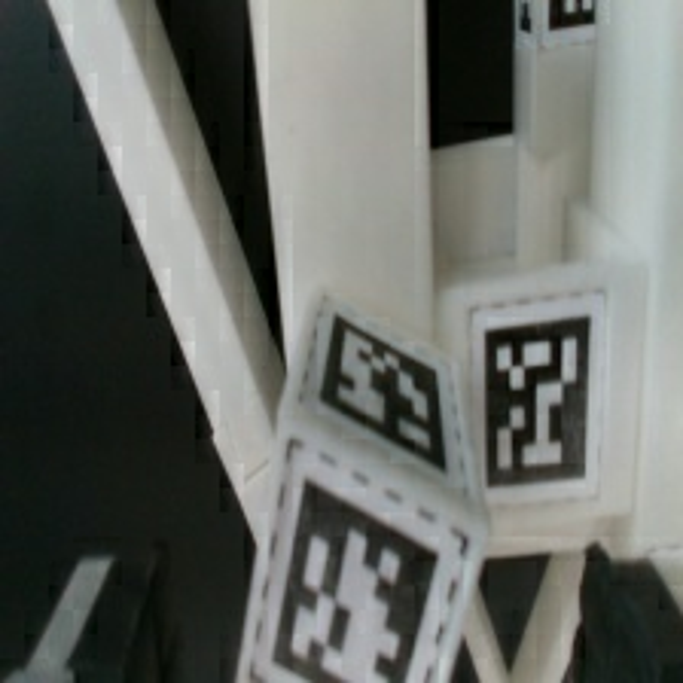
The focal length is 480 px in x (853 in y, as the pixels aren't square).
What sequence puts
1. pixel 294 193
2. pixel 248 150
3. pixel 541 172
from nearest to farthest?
1. pixel 294 193
2. pixel 541 172
3. pixel 248 150

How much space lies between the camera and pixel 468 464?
76 mm

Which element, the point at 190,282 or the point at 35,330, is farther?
the point at 35,330

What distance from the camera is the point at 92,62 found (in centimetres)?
16.0

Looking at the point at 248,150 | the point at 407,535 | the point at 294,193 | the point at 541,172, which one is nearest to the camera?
the point at 407,535

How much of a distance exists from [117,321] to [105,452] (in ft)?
0.121

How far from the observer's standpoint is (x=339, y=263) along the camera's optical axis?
0.093 meters

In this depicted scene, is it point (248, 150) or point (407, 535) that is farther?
point (248, 150)

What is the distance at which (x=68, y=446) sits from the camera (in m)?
0.217

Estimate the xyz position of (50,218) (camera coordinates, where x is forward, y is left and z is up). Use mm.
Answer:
(197, 121, 27)

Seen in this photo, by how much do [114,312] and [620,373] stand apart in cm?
18.6

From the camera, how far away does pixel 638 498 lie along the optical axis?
0.101m

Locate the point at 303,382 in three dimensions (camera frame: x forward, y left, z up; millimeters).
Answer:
(73, 7, -4)

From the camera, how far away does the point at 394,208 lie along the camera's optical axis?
0.298ft

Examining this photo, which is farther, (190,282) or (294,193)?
(190,282)

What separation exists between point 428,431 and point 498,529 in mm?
39

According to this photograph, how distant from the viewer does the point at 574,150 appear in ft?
0.514

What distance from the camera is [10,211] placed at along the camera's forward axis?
19.7 cm

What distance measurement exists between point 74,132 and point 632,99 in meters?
0.190

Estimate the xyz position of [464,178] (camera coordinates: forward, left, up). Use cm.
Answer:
(18.6, -4.6, 3.4)

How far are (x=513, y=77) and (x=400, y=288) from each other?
0.110 m

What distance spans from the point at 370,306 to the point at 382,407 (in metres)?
0.020

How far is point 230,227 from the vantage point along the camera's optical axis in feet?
0.625
